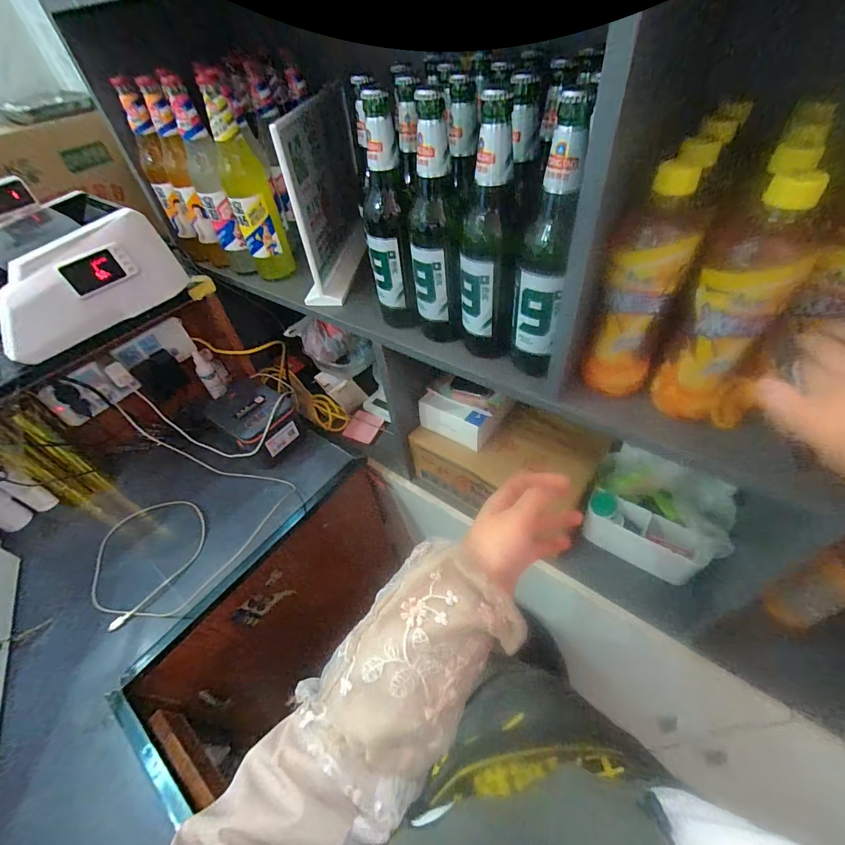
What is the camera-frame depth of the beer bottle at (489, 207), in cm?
43.9
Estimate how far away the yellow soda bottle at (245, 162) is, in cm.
61.7
